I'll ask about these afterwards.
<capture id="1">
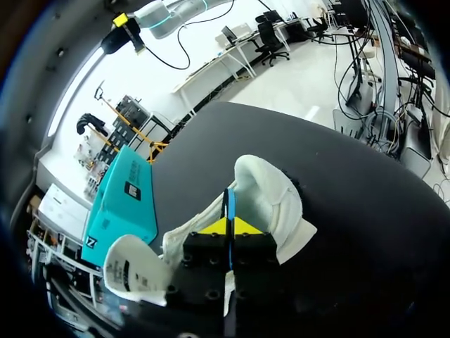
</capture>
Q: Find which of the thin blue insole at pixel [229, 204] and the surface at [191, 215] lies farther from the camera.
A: the surface at [191, 215]
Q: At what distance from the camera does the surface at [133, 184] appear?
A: 0.381 m
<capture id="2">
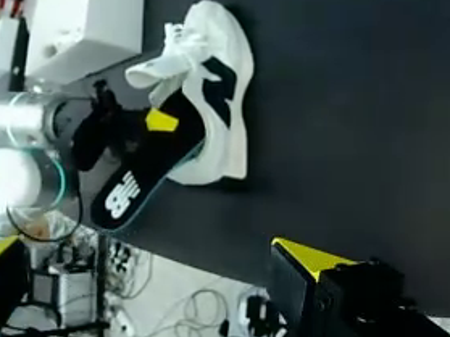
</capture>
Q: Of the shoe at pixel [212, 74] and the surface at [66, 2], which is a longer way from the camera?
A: the surface at [66, 2]
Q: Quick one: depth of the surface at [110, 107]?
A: 0.449 m
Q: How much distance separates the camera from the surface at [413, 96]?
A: 0.345 m
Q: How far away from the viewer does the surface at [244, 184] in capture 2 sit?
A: 0.499 m
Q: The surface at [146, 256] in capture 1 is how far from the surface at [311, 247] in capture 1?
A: 0.179 m
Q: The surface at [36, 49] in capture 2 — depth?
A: 0.808 m
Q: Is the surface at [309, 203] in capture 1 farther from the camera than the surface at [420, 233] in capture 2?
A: nope
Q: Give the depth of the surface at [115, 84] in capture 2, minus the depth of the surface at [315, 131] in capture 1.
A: 0.514 m
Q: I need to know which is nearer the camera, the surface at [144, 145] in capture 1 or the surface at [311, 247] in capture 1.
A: the surface at [311, 247] in capture 1
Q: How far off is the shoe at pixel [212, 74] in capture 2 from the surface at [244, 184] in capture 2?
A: 0.163 m
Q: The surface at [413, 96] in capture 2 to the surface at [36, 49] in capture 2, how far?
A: 0.913 m
